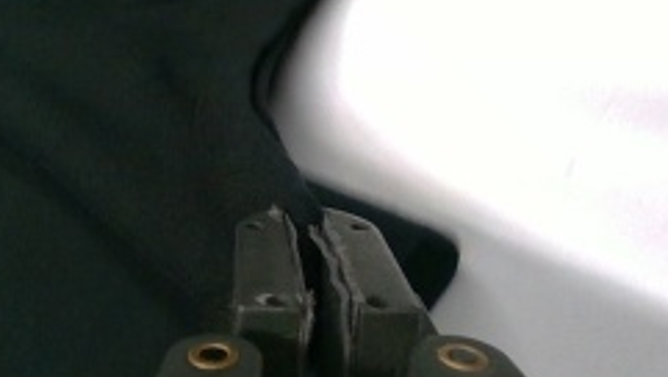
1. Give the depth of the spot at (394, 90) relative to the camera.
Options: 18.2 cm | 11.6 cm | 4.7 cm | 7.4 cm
18.2 cm
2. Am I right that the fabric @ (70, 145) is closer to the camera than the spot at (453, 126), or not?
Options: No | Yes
No
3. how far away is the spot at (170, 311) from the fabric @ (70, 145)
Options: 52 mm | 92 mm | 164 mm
92 mm
